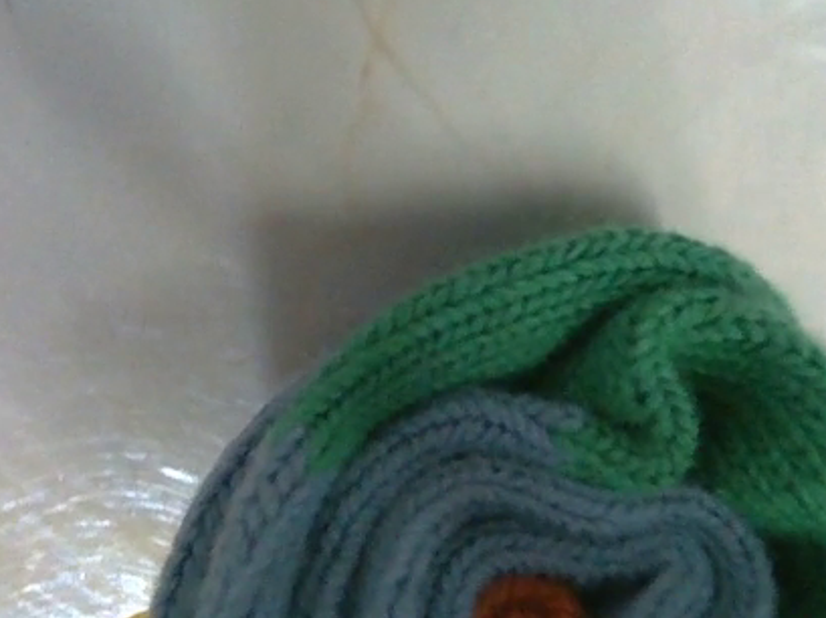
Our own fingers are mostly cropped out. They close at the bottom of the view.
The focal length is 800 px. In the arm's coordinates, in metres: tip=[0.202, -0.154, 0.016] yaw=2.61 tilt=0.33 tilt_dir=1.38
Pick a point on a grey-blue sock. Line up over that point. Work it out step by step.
Grey-blue sock: at (453, 570)
Where the gripper would land: (443, 576)
Offset right in the image ≈ -0.001 m
Offset up in the image ≈ 0.033 m
Image right, in the arm's axes = (cos(yaw), sin(yaw)) = (cos(2.61), sin(2.61)) = (-0.862, 0.507)
Image up, in the arm's axes = (-sin(yaw), cos(yaw)) = (-0.507, -0.862)
Move = offset right * image right + offset up * image up = -0.001 * (-0.862, 0.507) + 0.033 * (-0.507, -0.862) = (-0.016, -0.029) m
Goal = tip + move = (0.202, -0.154) + (-0.016, -0.029) = (0.186, -0.183) m
Distance to move = sqrt((-0.016)^2 + (-0.029)^2) = 0.033 m
Lined up before the move (within 0.02 m)? 0.033 >= 0.02, so no
